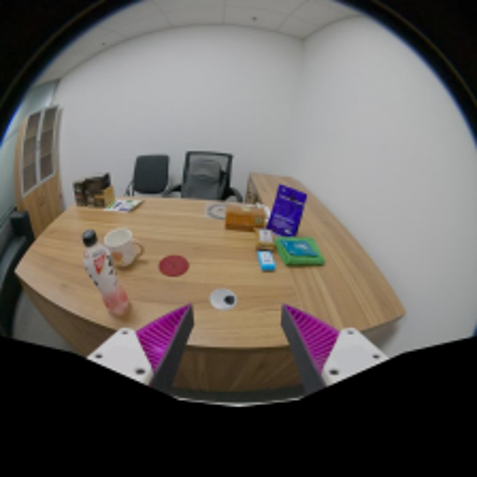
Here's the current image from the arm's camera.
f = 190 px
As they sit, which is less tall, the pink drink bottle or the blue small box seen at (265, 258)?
The blue small box.
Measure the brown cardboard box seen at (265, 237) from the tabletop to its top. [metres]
0.03 m.
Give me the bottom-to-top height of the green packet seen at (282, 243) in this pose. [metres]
0.03 m.
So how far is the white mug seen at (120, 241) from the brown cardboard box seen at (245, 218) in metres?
0.46 m.
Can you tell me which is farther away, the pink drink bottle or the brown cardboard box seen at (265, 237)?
The brown cardboard box.
